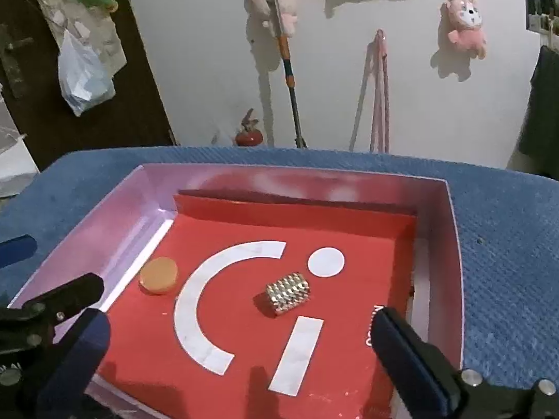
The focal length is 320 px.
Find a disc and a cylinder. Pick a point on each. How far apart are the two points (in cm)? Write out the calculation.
Disc: at (160, 275), depth ≈ 28.7 cm
Cylinder: at (288, 293), depth ≈ 23.3 cm
Offset in the image plane ≈ 11.1 cm
Depth offset = 28.7 - 23.3 = 5.4 cm
Distance = √(offset in the image plane² + depth offset²) = √(11.1² + 5.4²) = 12.3 cm
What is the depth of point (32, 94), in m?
0.810
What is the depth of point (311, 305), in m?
0.243
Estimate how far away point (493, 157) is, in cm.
114.7
